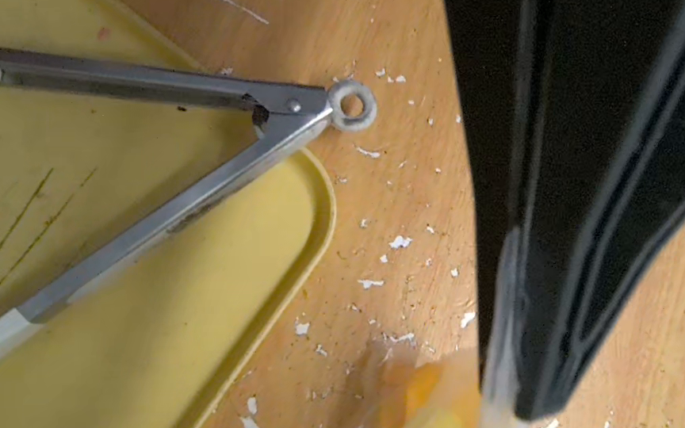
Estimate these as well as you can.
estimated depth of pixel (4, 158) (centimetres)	25.0
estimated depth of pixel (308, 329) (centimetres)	25.0
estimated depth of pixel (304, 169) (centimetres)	26.4
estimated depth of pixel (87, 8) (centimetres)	27.2
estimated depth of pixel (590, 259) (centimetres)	7.5
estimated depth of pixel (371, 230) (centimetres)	26.5
